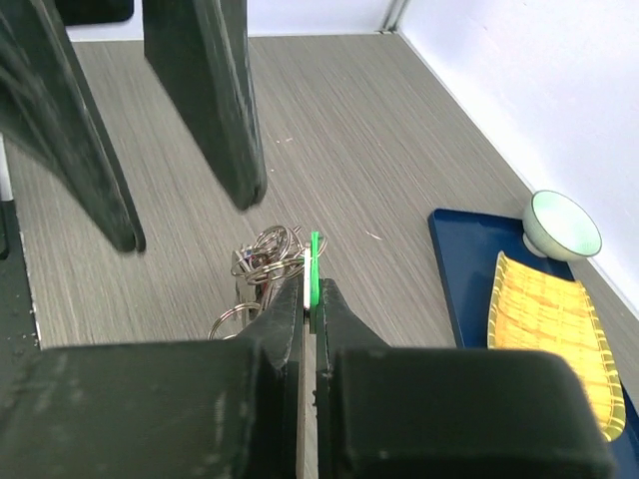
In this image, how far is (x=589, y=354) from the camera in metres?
0.471

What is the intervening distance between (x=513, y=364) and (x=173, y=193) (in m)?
0.473

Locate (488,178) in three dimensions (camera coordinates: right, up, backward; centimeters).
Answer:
(27.6, 10.0, -64.0)

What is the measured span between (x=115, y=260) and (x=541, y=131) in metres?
0.663

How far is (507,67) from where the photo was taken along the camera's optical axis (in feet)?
2.204

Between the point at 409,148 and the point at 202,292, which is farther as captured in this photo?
the point at 409,148

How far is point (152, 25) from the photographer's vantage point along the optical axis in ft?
0.376

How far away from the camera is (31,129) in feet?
0.320

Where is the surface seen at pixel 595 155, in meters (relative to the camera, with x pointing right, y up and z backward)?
(0.418, 0.128, -0.588)

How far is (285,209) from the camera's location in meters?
0.494

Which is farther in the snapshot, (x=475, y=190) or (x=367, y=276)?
(x=475, y=190)

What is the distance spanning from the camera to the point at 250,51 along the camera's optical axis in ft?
2.124

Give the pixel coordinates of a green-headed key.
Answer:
[316,261]

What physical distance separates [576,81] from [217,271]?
592 millimetres

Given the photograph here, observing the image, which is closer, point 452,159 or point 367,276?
point 367,276

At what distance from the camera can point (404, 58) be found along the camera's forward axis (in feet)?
2.530

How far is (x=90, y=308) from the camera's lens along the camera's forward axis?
0.370 metres

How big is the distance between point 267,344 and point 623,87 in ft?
2.198
